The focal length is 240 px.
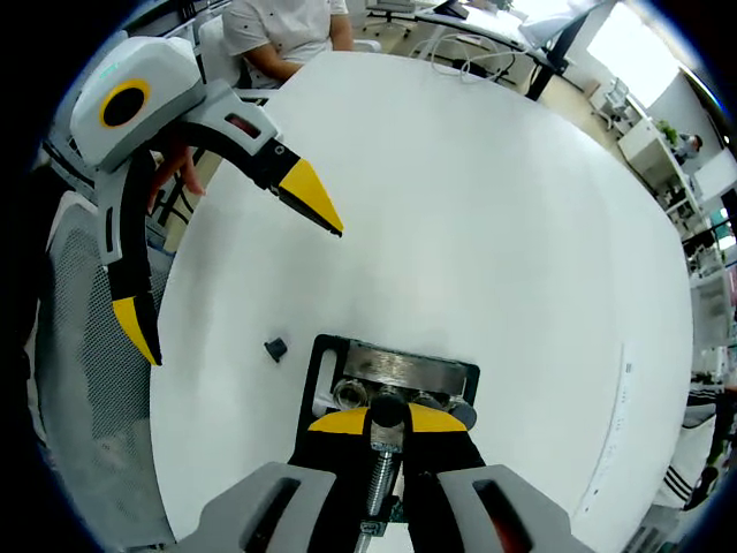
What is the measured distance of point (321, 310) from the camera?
19.2 centimetres

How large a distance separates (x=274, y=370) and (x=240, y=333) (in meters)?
0.044

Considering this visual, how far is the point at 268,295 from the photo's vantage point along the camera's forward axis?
0.191 m

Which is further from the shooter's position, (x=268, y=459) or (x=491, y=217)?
(x=491, y=217)

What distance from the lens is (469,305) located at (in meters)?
0.202

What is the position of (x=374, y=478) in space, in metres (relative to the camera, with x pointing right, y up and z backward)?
(-0.003, -0.127, -0.130)

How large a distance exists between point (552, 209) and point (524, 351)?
0.185 metres

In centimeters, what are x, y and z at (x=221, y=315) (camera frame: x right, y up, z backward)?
(-14.0, -2.1, -18.4)

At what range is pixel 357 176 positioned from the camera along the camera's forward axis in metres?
0.223

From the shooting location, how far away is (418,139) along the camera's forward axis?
242mm

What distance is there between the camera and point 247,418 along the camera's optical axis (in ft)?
0.544

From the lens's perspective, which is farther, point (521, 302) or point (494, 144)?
point (494, 144)

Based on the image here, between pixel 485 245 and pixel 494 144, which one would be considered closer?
pixel 485 245

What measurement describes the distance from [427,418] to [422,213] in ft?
0.592

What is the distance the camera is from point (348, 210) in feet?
0.701

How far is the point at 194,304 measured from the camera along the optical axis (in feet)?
0.601

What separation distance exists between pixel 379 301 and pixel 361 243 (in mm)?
53

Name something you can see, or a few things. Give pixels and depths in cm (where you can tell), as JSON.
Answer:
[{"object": "white shirt", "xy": [282, 23]}, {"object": "dark rubber stopper", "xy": [386, 406], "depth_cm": 11.8}]
